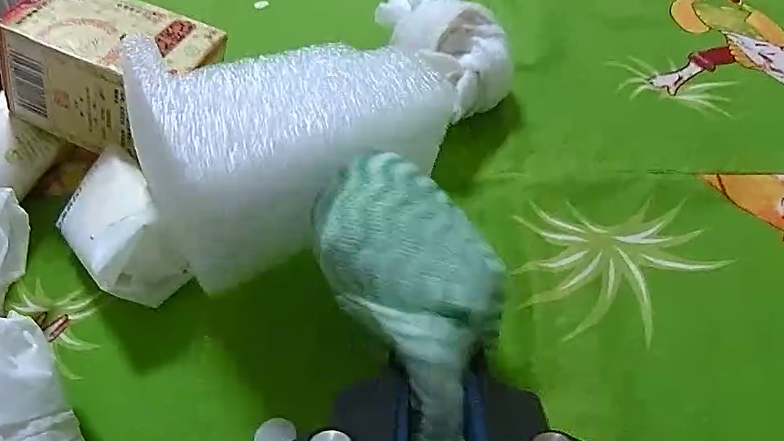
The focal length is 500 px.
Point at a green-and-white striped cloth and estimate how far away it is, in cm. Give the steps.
Position in the image: (411, 249)
Endpoints: (381, 339), (505, 274)
Span in pixels = √((505 - 381)² + (339 - 274)²) = 140 px
Physical span ≈ 3.2 cm
Depth = focal length × physical span / span in pixels = 500 × 3.2 / 140 = 11.4 cm
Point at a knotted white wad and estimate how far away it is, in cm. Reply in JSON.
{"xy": [460, 37], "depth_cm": 18.1}
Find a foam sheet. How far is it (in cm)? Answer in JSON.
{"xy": [289, 125], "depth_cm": 12.0}
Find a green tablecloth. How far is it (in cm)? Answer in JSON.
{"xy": [746, 338], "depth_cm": 13.2}
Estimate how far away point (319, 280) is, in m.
0.157
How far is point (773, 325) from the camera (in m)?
0.133
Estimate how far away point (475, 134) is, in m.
0.198
